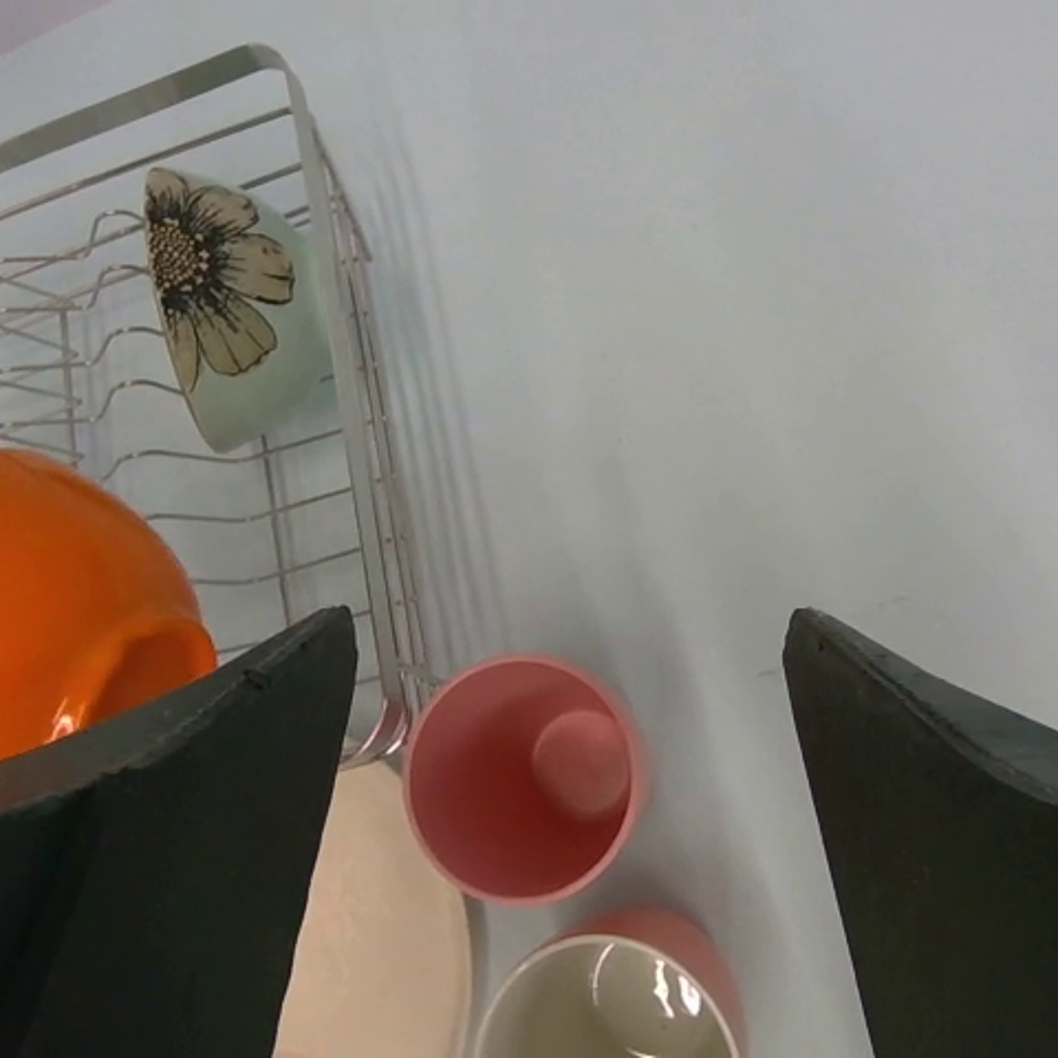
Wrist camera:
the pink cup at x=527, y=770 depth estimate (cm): 36.4
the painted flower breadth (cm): 5.2
